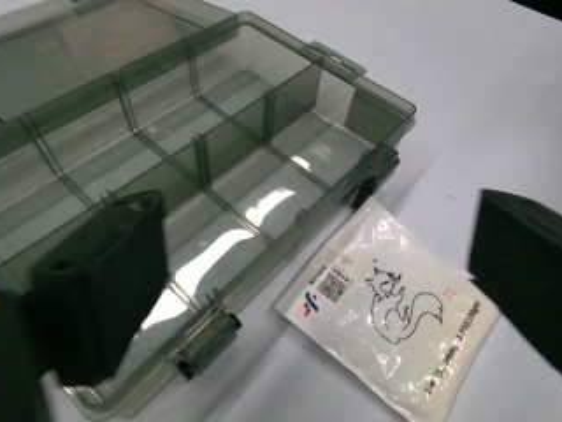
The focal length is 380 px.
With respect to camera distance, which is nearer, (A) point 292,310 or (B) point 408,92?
(A) point 292,310

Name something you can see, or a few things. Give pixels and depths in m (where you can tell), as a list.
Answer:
- clear plastic box [187,166]
- flat white printed sachet [389,308]: 0.174 m

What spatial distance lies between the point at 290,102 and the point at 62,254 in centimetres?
17.5

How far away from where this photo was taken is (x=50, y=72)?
0.251 m

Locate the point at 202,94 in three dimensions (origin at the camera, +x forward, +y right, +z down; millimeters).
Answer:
(254, -51, -77)

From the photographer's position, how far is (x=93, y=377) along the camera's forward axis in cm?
6.8

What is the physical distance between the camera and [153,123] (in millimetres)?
235

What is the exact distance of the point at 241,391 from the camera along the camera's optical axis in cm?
15.5

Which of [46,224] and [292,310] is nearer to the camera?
[292,310]

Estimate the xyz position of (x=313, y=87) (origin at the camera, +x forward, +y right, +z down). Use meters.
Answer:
(0.233, 0.020, -0.076)

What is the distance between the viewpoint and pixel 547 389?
16.4 centimetres

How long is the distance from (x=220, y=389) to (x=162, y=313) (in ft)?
0.137

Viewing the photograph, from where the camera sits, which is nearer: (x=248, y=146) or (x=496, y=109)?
(x=248, y=146)

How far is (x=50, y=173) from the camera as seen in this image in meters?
0.204

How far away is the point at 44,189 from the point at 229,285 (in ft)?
0.422

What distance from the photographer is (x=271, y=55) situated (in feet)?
0.813

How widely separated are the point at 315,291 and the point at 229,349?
0.148 ft

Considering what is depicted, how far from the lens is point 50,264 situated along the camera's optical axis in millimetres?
66
